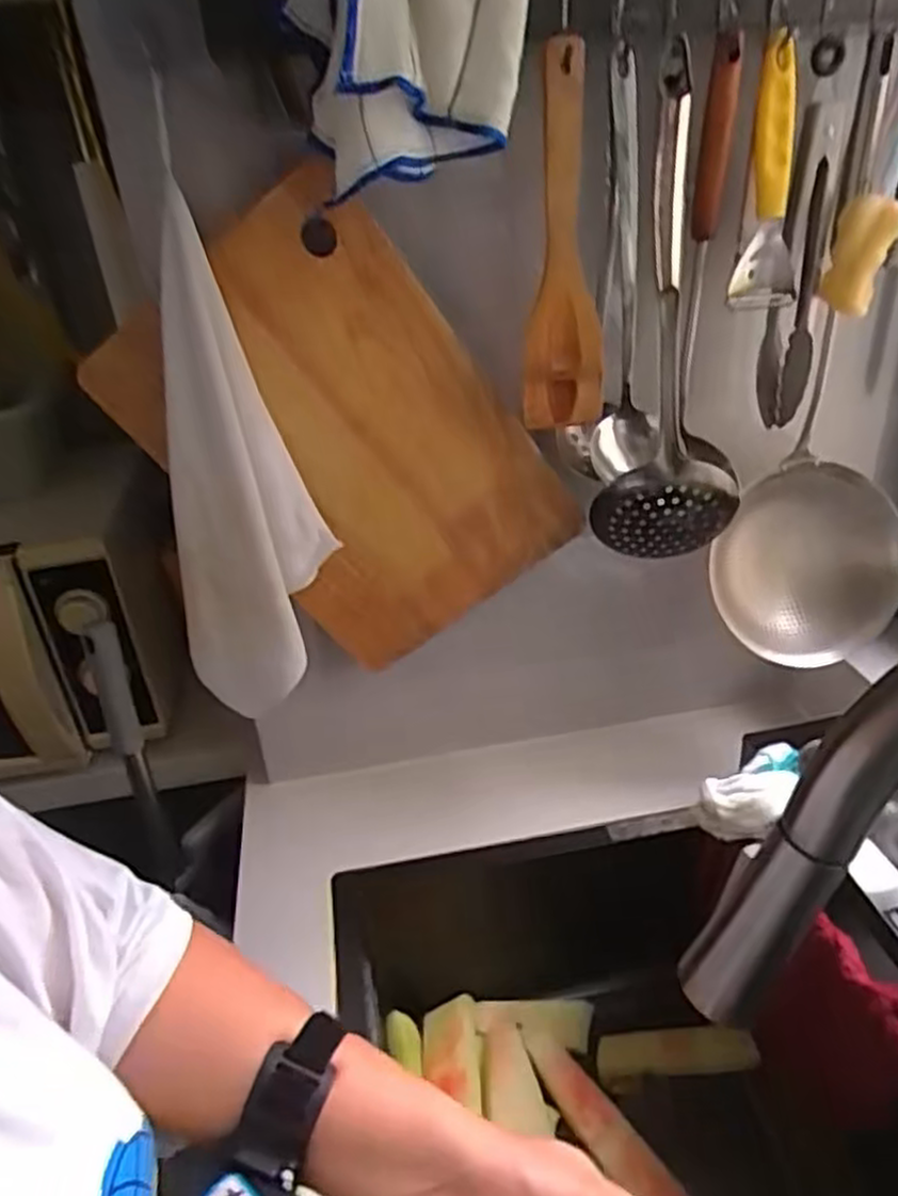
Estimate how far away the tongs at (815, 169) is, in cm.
57.1
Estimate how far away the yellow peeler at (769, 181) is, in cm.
52.7
